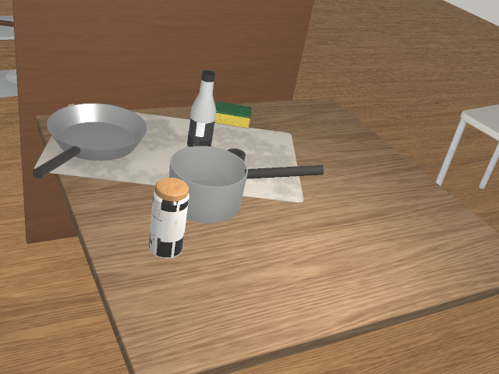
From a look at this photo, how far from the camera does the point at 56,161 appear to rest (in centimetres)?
124.2

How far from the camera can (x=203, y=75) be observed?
1.34m

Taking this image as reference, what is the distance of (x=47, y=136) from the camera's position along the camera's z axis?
1440 millimetres

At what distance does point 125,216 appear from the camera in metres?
1.22

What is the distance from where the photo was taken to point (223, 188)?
1.20 m

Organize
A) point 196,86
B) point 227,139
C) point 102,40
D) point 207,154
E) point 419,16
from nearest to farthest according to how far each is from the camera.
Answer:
point 207,154 → point 227,139 → point 102,40 → point 196,86 → point 419,16

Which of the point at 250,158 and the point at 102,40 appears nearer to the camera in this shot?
the point at 250,158

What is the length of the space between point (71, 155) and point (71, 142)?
0.13 meters

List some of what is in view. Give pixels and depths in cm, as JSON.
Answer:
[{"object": "sponge", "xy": [232, 114], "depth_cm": 162.9}, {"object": "pot", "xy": [221, 173], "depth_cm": 136.1}]

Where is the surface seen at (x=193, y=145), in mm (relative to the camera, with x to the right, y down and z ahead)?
(-136, -102, 1417)

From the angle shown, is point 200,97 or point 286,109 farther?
point 286,109

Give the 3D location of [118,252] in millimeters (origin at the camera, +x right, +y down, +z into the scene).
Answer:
(-254, 127, 1124)

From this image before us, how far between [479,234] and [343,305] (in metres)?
0.48

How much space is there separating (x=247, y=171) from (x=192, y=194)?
0.14m

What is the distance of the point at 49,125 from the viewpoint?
140.5 centimetres

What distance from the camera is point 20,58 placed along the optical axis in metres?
1.66

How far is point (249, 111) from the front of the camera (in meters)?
1.66

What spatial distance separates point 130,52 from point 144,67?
0.07m
